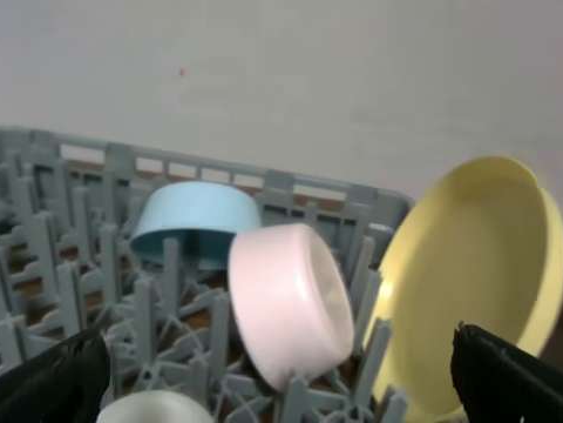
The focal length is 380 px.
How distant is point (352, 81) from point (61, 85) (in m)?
0.442

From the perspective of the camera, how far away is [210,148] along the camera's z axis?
607 mm

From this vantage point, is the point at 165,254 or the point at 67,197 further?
the point at 67,197

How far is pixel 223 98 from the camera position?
0.573m

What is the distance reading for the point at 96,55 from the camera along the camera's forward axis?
0.559 meters

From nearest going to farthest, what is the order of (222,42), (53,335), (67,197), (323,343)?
(323,343)
(53,335)
(67,197)
(222,42)

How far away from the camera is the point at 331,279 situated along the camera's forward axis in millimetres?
277

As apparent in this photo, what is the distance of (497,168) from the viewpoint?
9.97 inches

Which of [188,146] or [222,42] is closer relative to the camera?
[222,42]

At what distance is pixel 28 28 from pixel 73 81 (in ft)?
0.295

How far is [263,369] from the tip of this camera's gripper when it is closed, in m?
0.148

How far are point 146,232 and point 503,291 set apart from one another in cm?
24.8

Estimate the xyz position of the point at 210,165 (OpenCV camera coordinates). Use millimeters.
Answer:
(-81, -53, 435)

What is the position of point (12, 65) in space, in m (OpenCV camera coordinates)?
(-0.411, -0.223, 0.572)

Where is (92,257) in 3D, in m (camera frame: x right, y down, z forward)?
(-0.192, 0.047, 0.382)

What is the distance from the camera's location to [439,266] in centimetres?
30.9

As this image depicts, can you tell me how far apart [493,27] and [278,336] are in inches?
20.37

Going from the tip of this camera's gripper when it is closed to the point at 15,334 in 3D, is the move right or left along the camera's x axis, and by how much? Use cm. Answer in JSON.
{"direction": "left", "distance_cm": 14.1}

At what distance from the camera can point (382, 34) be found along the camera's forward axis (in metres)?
0.524

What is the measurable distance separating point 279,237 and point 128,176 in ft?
0.858

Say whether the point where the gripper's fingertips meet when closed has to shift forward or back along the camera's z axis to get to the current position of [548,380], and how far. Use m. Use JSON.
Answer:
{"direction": "back", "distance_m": 0.030}

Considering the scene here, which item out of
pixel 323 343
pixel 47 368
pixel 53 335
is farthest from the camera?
pixel 53 335

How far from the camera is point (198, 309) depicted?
1.137ft

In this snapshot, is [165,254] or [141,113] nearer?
[165,254]

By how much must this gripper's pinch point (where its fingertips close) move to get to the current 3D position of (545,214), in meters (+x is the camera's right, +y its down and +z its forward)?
(0.139, -0.032, 0.102)

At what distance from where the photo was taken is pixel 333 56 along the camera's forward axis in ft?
1.771

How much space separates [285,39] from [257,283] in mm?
414
